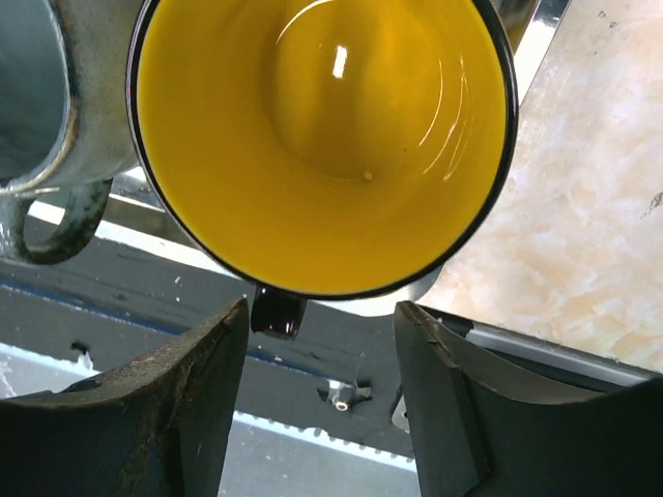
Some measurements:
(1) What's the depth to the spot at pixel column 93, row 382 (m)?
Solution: 0.08 m
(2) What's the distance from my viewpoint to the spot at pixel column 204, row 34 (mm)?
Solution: 103 mm
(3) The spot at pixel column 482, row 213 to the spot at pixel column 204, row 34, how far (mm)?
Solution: 82 mm
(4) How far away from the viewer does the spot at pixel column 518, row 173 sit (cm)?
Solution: 17 cm
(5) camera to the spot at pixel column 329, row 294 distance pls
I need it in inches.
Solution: 4 in
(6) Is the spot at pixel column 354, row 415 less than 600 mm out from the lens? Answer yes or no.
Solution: yes
